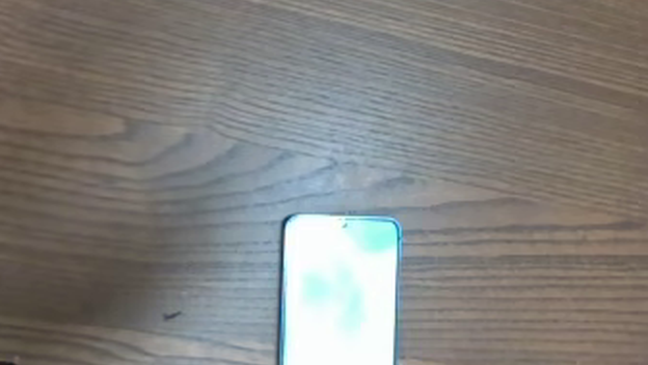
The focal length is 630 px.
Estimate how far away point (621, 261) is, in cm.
45.8
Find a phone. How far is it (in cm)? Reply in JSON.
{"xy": [340, 250], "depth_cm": 39.2}
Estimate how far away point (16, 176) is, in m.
0.354
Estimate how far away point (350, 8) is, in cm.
41.1
